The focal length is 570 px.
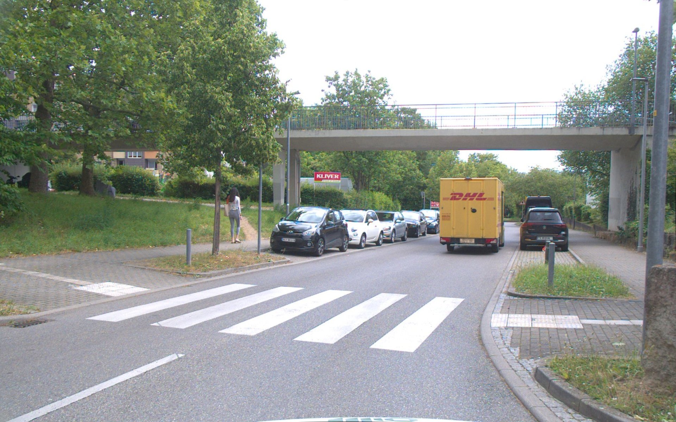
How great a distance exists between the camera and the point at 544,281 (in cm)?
1042

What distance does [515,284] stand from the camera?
10.5 metres

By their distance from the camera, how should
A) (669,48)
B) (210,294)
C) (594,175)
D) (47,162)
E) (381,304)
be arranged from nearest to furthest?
1. (669,48)
2. (381,304)
3. (210,294)
4. (47,162)
5. (594,175)

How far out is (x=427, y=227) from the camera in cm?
3625

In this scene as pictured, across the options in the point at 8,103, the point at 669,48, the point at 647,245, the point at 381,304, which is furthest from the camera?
the point at 647,245

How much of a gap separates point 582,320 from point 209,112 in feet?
30.0

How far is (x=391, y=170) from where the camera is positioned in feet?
164

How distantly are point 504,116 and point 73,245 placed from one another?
2152 centimetres

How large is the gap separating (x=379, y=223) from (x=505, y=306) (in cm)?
1556

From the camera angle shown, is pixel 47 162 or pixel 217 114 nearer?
pixel 217 114

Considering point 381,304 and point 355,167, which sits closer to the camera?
point 381,304

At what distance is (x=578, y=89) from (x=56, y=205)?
104ft

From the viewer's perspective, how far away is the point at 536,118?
1327 inches

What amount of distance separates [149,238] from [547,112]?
66.8 ft

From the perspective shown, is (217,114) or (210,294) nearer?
(210,294)

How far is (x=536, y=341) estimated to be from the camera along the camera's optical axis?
6.29m

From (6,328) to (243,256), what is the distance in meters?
8.45

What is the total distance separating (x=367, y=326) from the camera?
7106 mm

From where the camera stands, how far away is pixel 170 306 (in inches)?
328

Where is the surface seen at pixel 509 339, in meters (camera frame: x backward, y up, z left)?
(-6.46, -1.43, -1.88)

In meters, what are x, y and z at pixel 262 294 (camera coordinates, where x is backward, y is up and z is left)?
(-9.65, -1.41, 1.38)

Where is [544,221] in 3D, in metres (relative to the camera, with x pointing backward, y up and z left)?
(-22.28, -0.51, -7.88)

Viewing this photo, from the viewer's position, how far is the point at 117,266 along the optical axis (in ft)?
38.8
